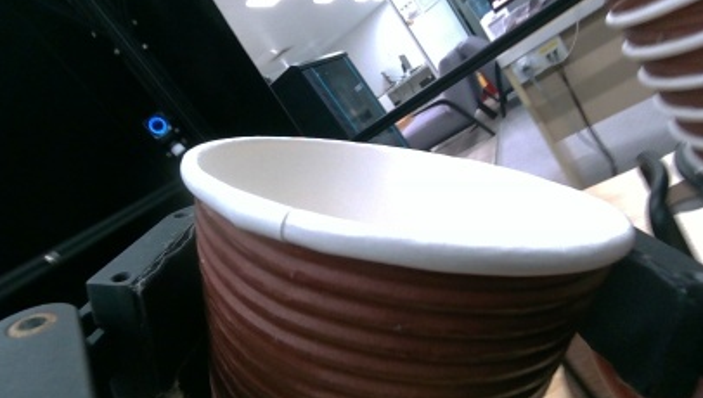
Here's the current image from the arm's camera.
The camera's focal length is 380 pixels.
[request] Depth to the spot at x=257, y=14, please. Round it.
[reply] About 375 cm
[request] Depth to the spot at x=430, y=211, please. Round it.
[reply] About 12 cm
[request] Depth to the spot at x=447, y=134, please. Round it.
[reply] About 328 cm
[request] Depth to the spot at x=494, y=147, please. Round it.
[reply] About 292 cm
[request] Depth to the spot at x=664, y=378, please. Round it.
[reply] About 6 cm
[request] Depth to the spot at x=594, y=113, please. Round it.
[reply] About 132 cm
